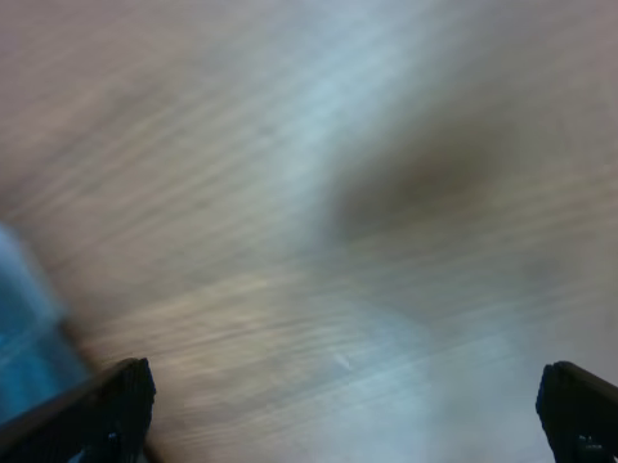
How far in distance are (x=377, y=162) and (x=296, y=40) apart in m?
0.074

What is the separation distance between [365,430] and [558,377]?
0.685 ft

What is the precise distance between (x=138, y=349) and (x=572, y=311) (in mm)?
268

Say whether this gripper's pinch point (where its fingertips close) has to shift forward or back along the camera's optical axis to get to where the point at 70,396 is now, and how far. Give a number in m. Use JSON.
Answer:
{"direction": "back", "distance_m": 0.019}

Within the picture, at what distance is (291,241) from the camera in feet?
0.793

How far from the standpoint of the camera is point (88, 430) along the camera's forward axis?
0.077m

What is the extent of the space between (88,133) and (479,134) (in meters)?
0.217

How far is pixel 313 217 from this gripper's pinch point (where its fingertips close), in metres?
0.147

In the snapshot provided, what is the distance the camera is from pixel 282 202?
23.7 cm

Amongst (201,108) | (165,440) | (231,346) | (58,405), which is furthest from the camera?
(165,440)

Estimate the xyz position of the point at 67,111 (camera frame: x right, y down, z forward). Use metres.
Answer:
(-0.136, -0.068, 0.247)

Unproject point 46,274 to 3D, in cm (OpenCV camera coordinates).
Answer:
(-16.7, 2.8, 28.1)

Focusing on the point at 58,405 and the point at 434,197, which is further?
the point at 434,197

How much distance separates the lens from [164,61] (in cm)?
22.8

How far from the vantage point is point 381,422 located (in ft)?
0.863

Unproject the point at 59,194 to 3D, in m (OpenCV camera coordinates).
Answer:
(-0.149, -0.022, 0.264)

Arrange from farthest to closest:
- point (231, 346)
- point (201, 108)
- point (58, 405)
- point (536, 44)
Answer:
point (231, 346) → point (201, 108) → point (536, 44) → point (58, 405)

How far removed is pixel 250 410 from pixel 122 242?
135 millimetres

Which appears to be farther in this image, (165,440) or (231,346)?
(165,440)

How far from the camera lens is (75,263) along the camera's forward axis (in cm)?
27.5

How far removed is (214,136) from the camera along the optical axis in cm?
23.4

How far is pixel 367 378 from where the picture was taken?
257 mm

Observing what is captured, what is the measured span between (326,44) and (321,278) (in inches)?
4.99

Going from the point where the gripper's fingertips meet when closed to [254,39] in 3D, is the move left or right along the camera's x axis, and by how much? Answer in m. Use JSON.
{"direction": "left", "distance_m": 0.036}

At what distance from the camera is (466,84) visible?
200 mm

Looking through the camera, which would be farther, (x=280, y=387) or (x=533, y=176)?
(x=280, y=387)

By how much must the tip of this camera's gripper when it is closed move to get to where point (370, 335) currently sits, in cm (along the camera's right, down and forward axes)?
(2.9, 2.8, 15.4)
